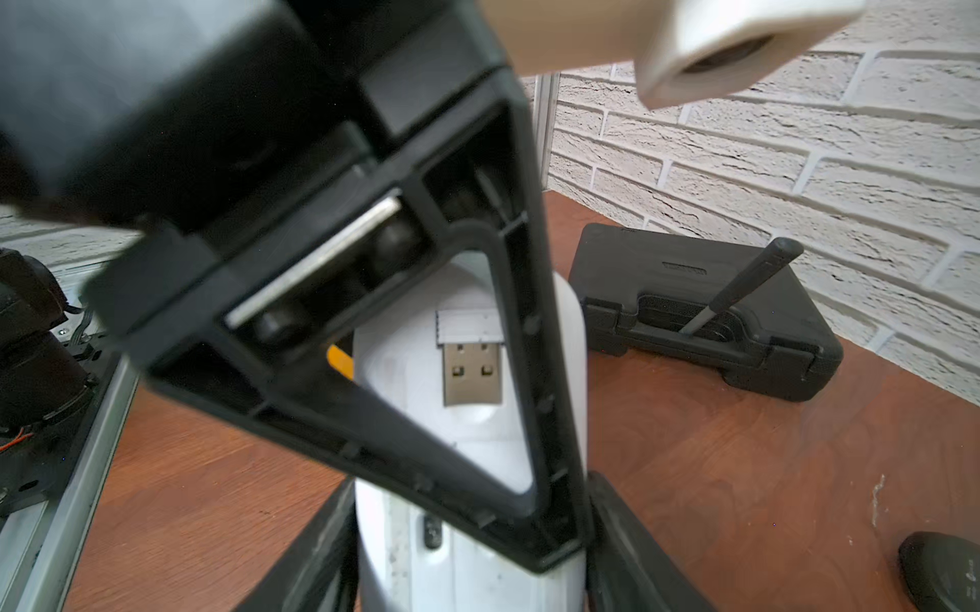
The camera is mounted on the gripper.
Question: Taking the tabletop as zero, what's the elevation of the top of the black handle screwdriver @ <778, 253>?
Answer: It reaches 15.1 cm.

